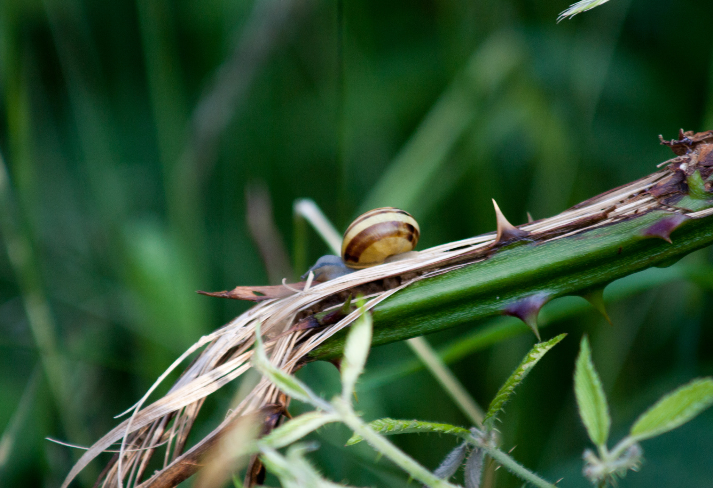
how long is the green leaf near 410,427 actually, not in the image
Use metres. Answer: 0.028 m
